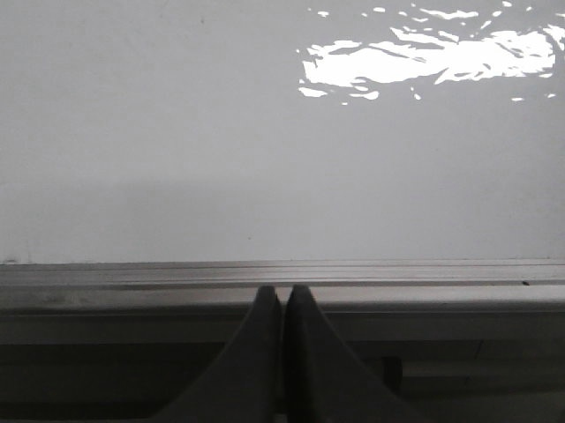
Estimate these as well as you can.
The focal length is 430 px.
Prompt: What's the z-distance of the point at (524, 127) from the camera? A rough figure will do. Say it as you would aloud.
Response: One hundred ninety-nine millimetres

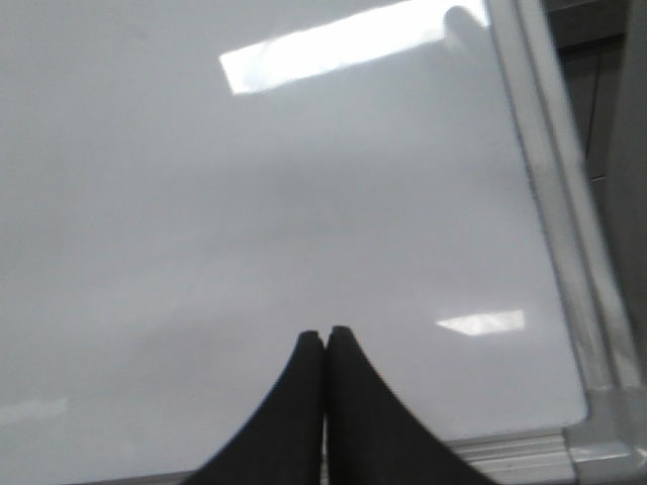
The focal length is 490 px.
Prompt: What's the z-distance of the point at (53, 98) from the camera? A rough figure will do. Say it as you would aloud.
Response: Two hundred twenty-four millimetres

